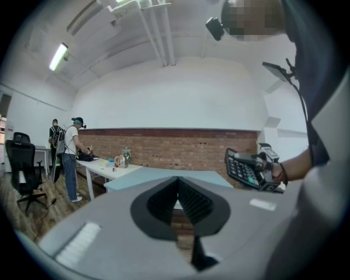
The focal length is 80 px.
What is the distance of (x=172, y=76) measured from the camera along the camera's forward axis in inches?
53.17

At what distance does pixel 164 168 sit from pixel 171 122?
0.75 m

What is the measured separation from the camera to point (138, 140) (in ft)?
4.61

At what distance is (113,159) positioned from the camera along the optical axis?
1378 millimetres

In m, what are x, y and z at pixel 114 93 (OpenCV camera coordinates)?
(-1.330, -0.967, 1.423)

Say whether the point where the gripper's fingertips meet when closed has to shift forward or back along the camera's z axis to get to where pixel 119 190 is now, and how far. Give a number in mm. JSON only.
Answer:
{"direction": "back", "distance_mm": 47}

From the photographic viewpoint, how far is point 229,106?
1.20 meters

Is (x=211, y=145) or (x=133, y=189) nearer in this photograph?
(x=133, y=189)

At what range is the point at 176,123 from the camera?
4.061ft

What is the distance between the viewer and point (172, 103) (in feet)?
4.20

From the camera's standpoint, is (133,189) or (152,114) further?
(152,114)

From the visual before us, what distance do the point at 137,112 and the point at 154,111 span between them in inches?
11.94

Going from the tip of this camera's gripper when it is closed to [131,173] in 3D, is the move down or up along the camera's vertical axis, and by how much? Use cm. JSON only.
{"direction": "down", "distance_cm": 41.6}

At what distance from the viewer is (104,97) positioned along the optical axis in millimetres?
1446

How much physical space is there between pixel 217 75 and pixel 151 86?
1.29 meters

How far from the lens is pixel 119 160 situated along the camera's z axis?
109.1cm

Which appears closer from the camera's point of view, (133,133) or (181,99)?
(181,99)

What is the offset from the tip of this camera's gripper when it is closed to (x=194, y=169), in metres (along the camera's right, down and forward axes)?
(0.285, 0.461, 1.159)

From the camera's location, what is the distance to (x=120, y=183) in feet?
2.22

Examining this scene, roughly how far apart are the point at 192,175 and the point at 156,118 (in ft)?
3.27

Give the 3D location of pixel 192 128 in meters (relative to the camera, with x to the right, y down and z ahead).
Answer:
(0.235, -0.139, 1.240)

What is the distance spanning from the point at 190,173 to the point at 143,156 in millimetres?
832

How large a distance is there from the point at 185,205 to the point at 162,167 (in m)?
1.32

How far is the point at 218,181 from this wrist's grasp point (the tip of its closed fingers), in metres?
0.94

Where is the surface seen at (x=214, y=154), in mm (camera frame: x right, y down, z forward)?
(629, 272, 1273)
